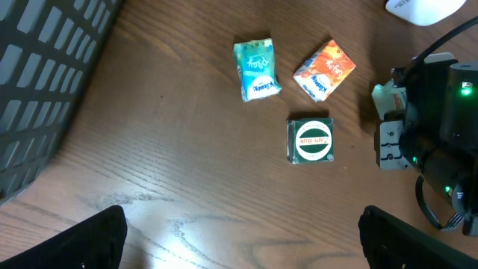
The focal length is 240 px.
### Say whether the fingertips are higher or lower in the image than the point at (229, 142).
lower

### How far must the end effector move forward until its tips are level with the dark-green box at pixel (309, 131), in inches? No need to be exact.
~9 inches

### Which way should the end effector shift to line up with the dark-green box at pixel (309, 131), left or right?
right

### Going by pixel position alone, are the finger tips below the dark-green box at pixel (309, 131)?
yes

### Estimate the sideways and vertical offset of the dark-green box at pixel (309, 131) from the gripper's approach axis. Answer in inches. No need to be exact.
4 inches right, 3 inches down

